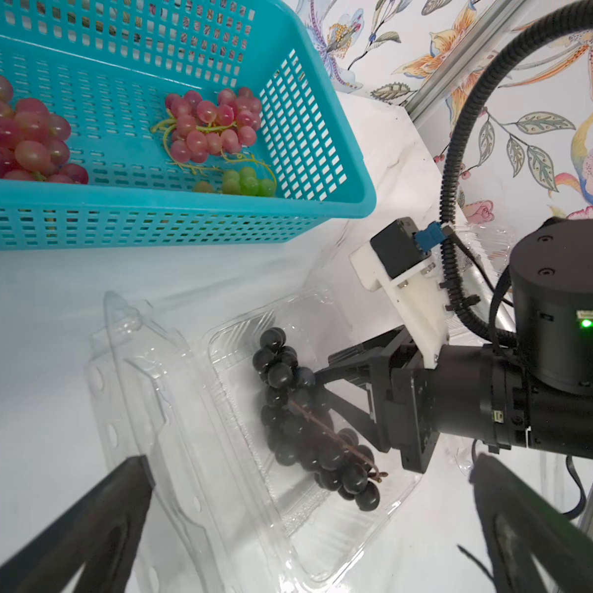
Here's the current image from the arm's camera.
Robot: what's my move to the teal basket at (98, 56) in my own frame, on all axes? (in mm) No need to be exact. Answer in JSON. Count right and up and forward as positive.

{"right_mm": -207, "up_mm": 131, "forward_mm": 317}

